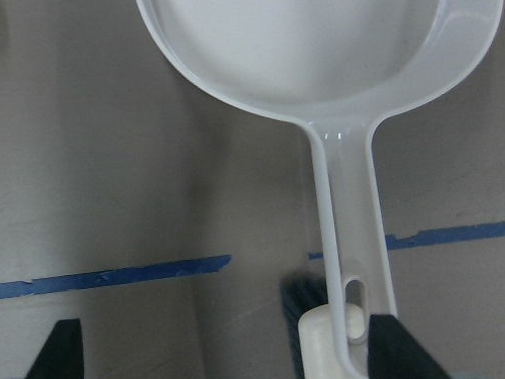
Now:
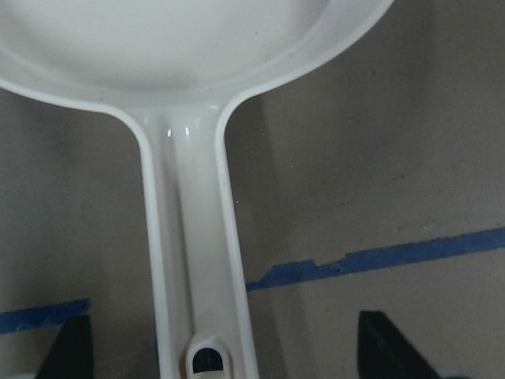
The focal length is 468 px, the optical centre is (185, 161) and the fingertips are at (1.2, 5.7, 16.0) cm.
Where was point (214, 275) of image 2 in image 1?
[360, 234]
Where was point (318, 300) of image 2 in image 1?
[396, 264]
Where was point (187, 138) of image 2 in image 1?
[343, 143]
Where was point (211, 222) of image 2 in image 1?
[360, 200]
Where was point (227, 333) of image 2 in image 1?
[365, 273]
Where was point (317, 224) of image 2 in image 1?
[399, 209]
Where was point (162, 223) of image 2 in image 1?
[329, 199]
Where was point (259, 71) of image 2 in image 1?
[371, 94]
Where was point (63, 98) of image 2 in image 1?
[255, 108]
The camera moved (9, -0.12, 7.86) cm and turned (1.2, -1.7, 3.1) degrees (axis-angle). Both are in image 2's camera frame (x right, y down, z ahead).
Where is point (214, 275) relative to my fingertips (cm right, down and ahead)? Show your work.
Match in image 1: (360, 234)
Lens distortion: small
Without the rotation = (360, 234) rotated by (-1.2, 1.7, -3.1) degrees = (381, 235)
Parallax in x = 381 − 214 = 167 px
Pixels from centre = 381 − 185 = 196 px
Depth = (focal length × move right − pixels from centre × move ahead) ÷ parallax = (468 × 9 − 196 × 7.86) ÷ 167 = (4212 − 1540.56) ÷ 167 = 2671.44 ÷ 167 = 16.0 cm
Right of the camera = (x − centre x) × depth ÷ focal length = (214 − 185) × 16.0 ÷ 468 = 1.0 cm
Down from the camera = (y − centre y) × depth ÷ focal length = (275 − 161) × 16.0 ÷ 468 = 3.9 cm
Offset = (right, down, depth) − fingertips = (1.0, 3.9, 16.0) − (1.2, 5.7, 16.0) = (-0.2, -1.8, 0.0) cm
Between the fingers? no
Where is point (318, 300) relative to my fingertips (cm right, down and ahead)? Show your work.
Match in image 1: (396, 264)
Lens distortion: small
Without the rotation = (396, 264) rotated by (-1.2, 1.7, -3.1) degrees = (420, 264)
Parallax in x = 420 − 318 = 102 px
Pixels from centre = 420 − 185 = 235 px
Depth = (focal length × move right − pixels from centre × move ahead) ÷ parallax = (468 × 9 − 235 × 7.86) ÷ 102 = (4212 − 1847.1) ÷ 102 = 2364.9 ÷ 102 = 23.2 cm
Right of the camera = (x − centre x) × depth ÷ focal length = (318 − 185) × 23.2 ÷ 468 = 6.6 cm
Down from the camera = (y − centre y) × depth ÷ focal length = (300 − 161) × 23.2 ÷ 468 = 6.9 cm
Offset = (right, down, depth) − fingertips = (6.6, 6.9, 23.2) − (1.2, 5.7, 16.0) = (5.4, 1.2, 7.2) cm
Between the fingers? no
